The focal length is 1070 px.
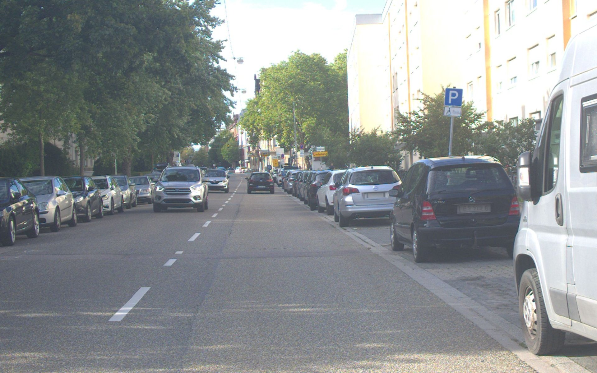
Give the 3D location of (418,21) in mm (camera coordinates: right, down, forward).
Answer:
(8774, -11492, 76290)

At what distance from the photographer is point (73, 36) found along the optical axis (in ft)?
114

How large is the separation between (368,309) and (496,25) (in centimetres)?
4782

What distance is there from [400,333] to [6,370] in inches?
139

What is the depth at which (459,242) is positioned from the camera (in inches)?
616

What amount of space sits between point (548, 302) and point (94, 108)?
45184 millimetres

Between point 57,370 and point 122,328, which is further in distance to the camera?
point 122,328

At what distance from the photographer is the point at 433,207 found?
1566 centimetres

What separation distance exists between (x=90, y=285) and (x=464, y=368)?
279 inches

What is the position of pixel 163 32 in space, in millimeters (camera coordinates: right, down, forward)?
(-4591, -5157, 36842)

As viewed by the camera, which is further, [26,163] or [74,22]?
[26,163]

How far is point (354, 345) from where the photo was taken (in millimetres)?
9116

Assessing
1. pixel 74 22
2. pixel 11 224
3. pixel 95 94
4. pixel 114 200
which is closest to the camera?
pixel 11 224

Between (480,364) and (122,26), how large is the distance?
90.2 ft

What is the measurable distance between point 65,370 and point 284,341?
6.98 ft

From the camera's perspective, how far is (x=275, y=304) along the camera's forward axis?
39.3ft

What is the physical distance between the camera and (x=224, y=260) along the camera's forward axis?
17.8m

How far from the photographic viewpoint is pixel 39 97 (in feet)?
171

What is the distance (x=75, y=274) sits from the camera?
15.3 meters

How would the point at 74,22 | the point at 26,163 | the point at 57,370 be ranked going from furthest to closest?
the point at 26,163 > the point at 74,22 > the point at 57,370

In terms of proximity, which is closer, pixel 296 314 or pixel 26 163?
pixel 296 314

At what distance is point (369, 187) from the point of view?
26.1 metres

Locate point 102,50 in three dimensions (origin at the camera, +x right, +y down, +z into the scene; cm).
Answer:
(-624, -423, 3433)
